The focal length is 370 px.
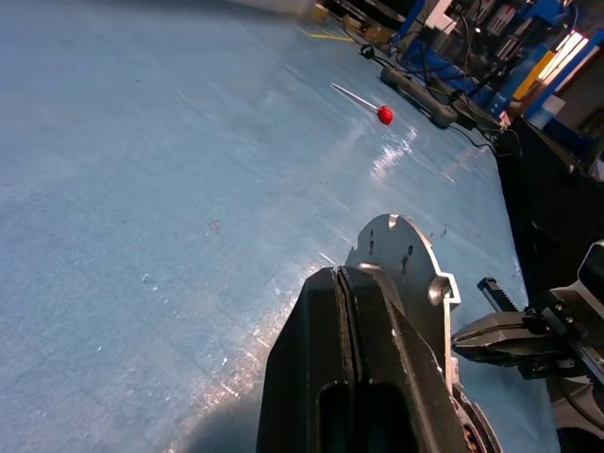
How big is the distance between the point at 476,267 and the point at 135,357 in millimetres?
338

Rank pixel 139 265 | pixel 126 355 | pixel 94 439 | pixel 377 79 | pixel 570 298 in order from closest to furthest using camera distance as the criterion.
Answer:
pixel 94 439
pixel 126 355
pixel 139 265
pixel 570 298
pixel 377 79

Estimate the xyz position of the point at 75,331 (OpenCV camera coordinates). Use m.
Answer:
(-0.091, 0.040, 0.144)

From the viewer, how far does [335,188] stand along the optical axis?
0.34 m

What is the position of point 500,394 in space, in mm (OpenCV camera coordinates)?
(135, 113, 254)

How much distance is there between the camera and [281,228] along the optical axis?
10.02 inches

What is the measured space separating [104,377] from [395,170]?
0.40 meters

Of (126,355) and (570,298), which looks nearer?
(126,355)

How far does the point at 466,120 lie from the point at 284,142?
0.69 m

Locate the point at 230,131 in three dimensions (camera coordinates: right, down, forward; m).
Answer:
(-0.063, -0.084, 0.311)

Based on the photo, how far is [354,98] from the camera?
58.7 centimetres

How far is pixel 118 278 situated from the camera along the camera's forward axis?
0.17m

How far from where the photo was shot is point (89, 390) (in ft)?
0.44

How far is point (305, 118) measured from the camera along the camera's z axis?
42.0 cm

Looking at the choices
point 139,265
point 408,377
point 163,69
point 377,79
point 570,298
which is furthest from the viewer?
point 377,79

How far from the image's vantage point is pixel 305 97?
473 mm

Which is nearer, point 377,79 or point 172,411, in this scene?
point 172,411

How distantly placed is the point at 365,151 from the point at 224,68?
0.19 metres

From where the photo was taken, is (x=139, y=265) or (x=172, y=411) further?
(x=139, y=265)

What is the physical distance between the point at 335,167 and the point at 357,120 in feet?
0.58

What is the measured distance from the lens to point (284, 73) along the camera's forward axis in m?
0.50

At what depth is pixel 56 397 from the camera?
12.6cm

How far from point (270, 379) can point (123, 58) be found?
330 millimetres
